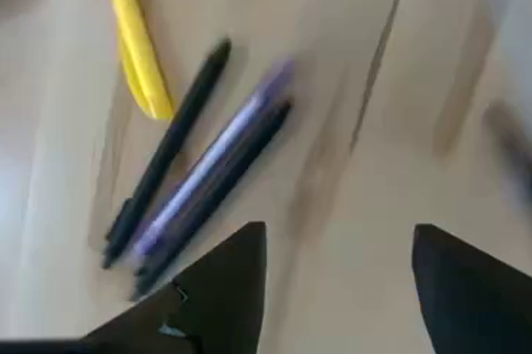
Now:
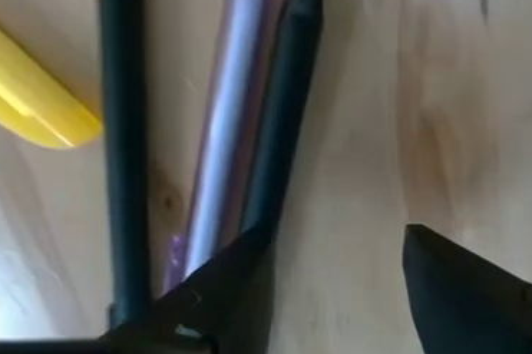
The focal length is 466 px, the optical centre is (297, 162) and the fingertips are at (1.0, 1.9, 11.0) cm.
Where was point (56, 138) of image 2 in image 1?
[151, 112]
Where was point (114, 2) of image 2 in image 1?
[205, 76]
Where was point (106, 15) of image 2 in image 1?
[198, 81]
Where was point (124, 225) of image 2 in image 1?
[156, 165]
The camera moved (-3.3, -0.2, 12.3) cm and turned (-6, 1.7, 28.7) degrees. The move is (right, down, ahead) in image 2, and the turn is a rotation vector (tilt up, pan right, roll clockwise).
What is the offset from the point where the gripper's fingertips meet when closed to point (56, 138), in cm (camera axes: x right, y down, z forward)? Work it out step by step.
Match in image 1: (151, 112)
Lens distortion: small
With the camera's turn undone = (151, 112) rotated by (6, -1.7, -28.7) degrees = (117, 145)
Shift in x = 117 - 56 = 61 px
Pixels from centre = 117 - 297 = -180 px
Depth = (focal length · move right - pixels from centre · move ahead) / shift = (466 · (-3.3) - (-180) · 12.3) / 61 = (-1537.8 - (-2214)) / 61 = 676.2 / 61 = 11.1 cm
Right of the camera = (x - centre x) · depth / focal length = (56 - 297) · 11.1 / 466 = -5.7 cm
Down from the camera = (y - centre y) · depth / focal length = (138 - 162) · 11.1 / 466 = -0.6 cm
Offset = (right, down, depth) - fingertips = (-5.7, -0.6, 11.1) - (1.0, 1.9, 11.0) = (-6.7, -2.5, 0.1) cm
Would closing now pinch that exact spot? no
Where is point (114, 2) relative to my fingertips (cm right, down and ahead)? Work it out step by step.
Match in image 1: (205, 76)
Lens distortion: small
With the camera's turn undone = (205, 76) rotated by (6, -1.7, -28.7) degrees = (146, 86)
Shift in y = 86 - 2 = 84 px
Pixels from centre = 86 - 162 = -76 px
Depth = (focal length · move down - pixels from centre · move ahead) / shift = (466 · (-0.2) - (-76) · 12.3) / 84 = (-93.2 - (-934.8)) / 84 = 841.6 / 84 = 10.0 cm
Right of the camera = (x - centre x) · depth / focal length = (114 - 297) · 10.0 / 466 = -3.9 cm
Down from the camera = (y - centre y) · depth / focal length = (2 - 162) · 10.0 / 466 = -3.4 cm
Offset = (right, down, depth) - fingertips = (-3.9, -3.4, 10.0) - (1.0, 1.9, 11.0) = (-4.9, -5.3, -1.0) cm
Would closing now pinch that exact spot? no
